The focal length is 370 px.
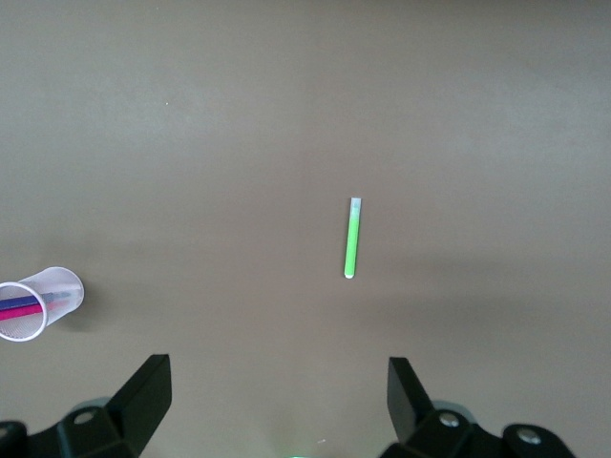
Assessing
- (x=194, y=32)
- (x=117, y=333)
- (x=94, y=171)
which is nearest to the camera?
(x=194, y=32)

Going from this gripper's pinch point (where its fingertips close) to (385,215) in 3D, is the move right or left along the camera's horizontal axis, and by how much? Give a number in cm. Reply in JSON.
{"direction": "right", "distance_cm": 13.4}

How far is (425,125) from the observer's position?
1.853 ft

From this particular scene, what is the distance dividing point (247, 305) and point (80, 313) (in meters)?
0.288

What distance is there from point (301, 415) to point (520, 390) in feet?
1.279

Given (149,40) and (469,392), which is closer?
(149,40)

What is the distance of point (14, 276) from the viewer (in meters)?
0.614

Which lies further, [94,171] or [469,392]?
[469,392]

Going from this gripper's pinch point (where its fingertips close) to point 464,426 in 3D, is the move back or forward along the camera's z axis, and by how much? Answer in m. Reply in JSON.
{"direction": "back", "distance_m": 0.062}

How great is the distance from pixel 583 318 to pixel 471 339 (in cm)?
19.2

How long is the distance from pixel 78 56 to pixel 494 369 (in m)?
0.842

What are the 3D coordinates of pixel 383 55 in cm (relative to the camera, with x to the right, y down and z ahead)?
(11.2, -26.1, 54.8)

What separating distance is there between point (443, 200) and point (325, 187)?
7.45 inches

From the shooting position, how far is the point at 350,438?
0.664 metres

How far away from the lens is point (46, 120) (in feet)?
1.864

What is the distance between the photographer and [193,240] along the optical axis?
0.601m

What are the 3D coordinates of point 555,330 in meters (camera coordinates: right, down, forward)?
(0.421, 0.171, 0.623)

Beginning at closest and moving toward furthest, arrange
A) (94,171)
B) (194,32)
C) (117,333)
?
1. (194,32)
2. (94,171)
3. (117,333)

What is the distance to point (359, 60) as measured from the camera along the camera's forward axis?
1.801 ft

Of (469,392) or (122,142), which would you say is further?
(469,392)

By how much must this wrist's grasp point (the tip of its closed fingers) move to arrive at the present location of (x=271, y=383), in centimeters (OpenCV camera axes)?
(-5.3, 20.8, 48.2)

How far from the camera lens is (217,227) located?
0.597 meters

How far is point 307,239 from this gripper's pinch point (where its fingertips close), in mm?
437

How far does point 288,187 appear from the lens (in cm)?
58.4

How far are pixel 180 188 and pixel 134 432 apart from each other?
1.662ft

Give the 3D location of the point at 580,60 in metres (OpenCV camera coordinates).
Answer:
(0.408, -0.254, 0.547)

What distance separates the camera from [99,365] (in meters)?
0.644
